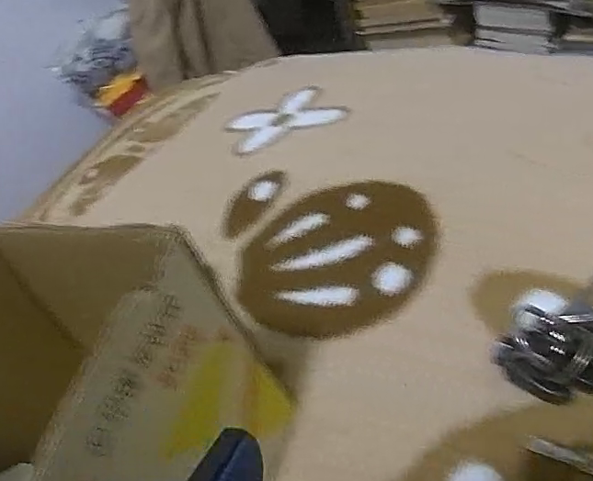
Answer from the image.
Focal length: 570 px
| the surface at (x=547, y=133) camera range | 32.3 cm |
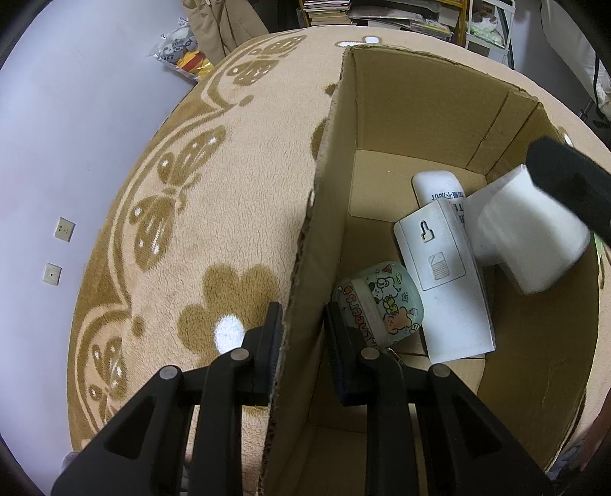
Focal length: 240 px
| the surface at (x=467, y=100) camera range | 10.8 cm |
